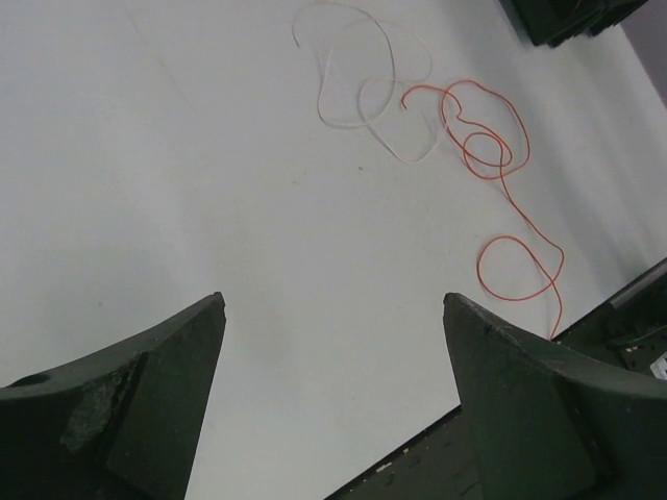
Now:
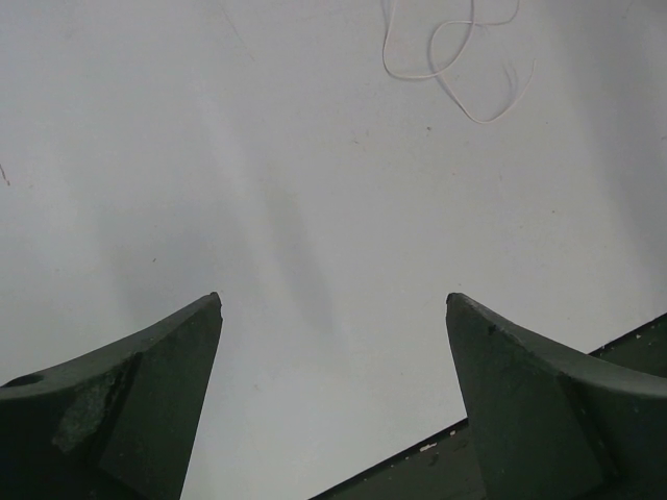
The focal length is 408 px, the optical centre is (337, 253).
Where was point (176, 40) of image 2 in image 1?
[124, 95]
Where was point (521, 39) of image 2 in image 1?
[436, 93]
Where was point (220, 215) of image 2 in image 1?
[171, 256]
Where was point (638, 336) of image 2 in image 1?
[560, 345]
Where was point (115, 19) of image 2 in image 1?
[62, 76]
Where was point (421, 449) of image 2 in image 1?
[377, 470]
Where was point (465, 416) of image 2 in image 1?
[418, 431]
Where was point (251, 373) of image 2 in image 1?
[207, 409]
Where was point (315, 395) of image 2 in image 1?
[272, 426]
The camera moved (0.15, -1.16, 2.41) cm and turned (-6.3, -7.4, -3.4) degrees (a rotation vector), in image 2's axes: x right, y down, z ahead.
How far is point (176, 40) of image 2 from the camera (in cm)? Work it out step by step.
Same point in image 1: (124, 95)
Lens distortion: small
Without the rotation = (124, 95) rotated by (6.3, 7.4, 3.4) degrees = (189, 41)
Disparity in x = 189 − 176 = 13 px
Pixels from centre = 189 − 337 = -148 px
Depth = (focal length × move right − pixels from centre × move ahead) / disparity = (408 × 0.15 − (-148) × 2.41) / 13 = (61.2 − (-356.68)) / 13 = 417.88 / 13 = 32.1 cm
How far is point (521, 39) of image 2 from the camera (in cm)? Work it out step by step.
Same point in image 1: (436, 93)
Lens distortion: small
Without the rotation = (436, 93) rotated by (6.3, 7.4, 3.4) degrees = (513, 39)
Disparity in x = 513 − 521 = -8 px, too small to triangulate
Depth ≈ 39.9 cm
